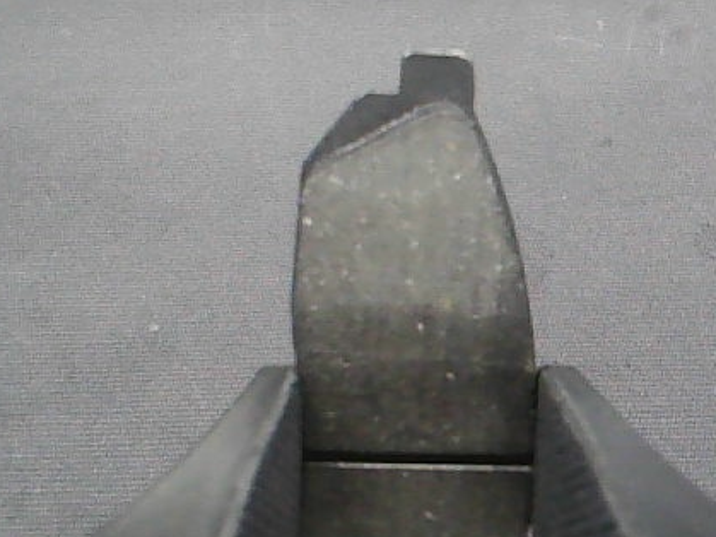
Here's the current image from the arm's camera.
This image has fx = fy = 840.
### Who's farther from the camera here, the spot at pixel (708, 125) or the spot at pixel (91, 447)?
Of the spot at pixel (708, 125) and the spot at pixel (91, 447), the one with the larger depth is the spot at pixel (708, 125).

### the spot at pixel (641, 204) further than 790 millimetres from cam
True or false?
False.

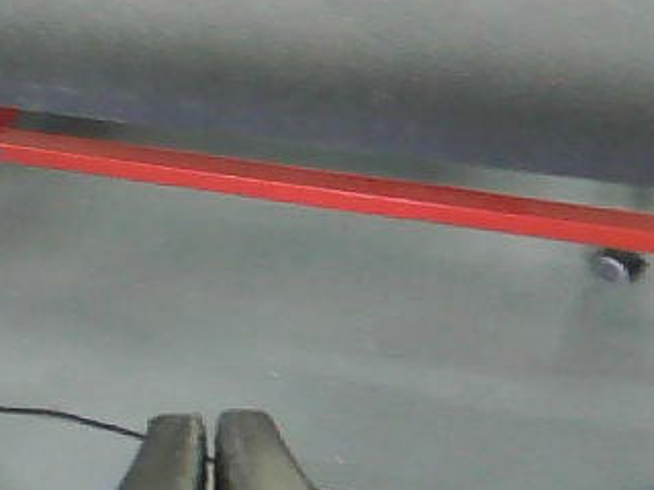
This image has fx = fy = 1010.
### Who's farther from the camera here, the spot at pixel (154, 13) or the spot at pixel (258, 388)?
Of the spot at pixel (154, 13) and the spot at pixel (258, 388), the one with the larger depth is the spot at pixel (258, 388).

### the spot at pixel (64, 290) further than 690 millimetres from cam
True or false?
True.

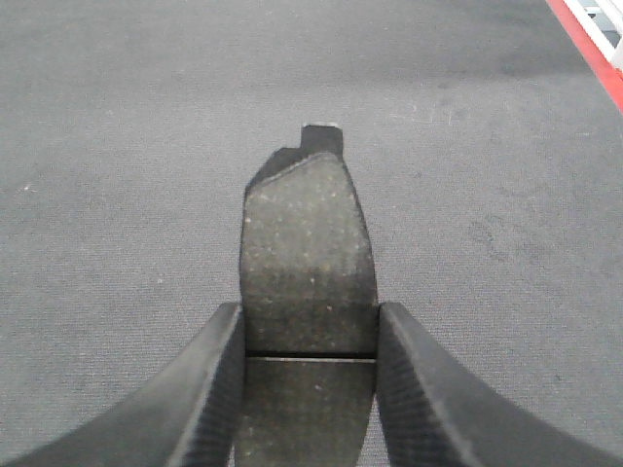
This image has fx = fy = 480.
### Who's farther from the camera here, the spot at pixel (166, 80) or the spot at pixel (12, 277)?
Of the spot at pixel (166, 80) and the spot at pixel (12, 277), the one with the larger depth is the spot at pixel (166, 80).

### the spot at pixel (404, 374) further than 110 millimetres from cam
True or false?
False.

